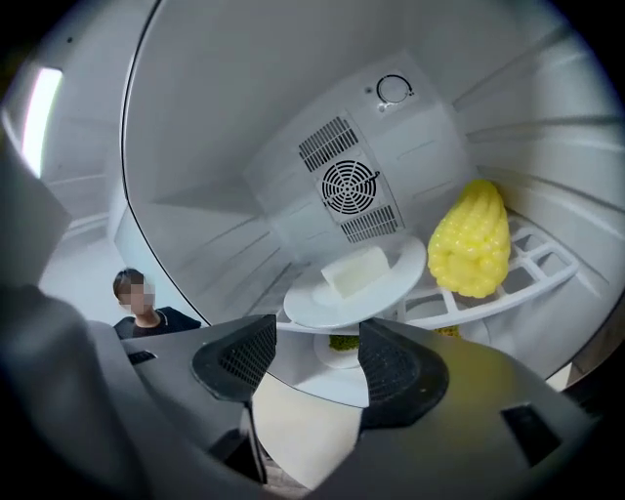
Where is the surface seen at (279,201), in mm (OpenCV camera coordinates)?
(-65, -86, 268)

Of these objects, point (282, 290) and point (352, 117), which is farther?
point (282, 290)

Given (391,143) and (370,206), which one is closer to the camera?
(391,143)

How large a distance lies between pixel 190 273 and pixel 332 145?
0.863ft

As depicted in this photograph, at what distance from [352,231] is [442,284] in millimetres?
181

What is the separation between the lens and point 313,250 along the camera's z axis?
296 mm

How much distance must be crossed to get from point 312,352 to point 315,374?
47mm

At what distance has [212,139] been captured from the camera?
125 millimetres

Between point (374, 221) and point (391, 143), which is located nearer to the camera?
point (391, 143)

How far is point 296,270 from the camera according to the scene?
297 mm

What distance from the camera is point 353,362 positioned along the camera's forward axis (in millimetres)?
209

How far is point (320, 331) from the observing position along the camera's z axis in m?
0.12

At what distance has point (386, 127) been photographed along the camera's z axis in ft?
0.48

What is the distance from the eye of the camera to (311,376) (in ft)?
0.74

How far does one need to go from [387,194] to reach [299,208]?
0.15 meters

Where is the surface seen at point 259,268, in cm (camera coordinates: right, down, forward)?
(-9.8, 3.7, 25.1)

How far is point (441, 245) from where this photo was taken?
0.213 feet

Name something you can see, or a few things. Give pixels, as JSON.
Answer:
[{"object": "wire shelf", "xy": [523, 282]}, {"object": "yellow corn cob", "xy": [470, 238]}, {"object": "white plate", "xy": [398, 278]}, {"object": "pale block", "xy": [357, 272]}]
